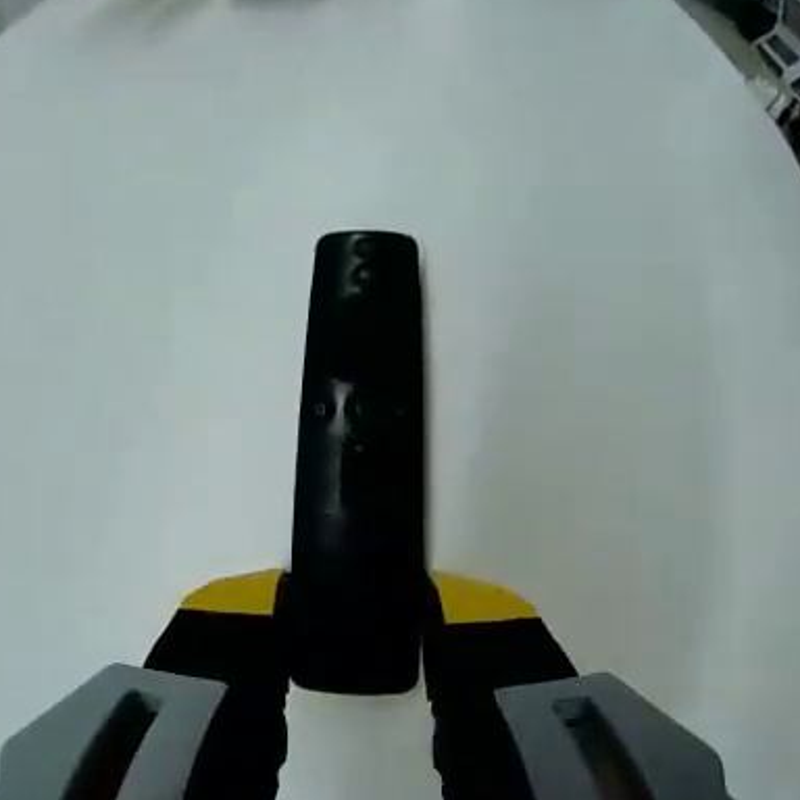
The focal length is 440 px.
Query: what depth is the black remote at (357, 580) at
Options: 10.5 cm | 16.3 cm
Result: 10.5 cm
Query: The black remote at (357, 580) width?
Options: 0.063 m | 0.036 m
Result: 0.036 m
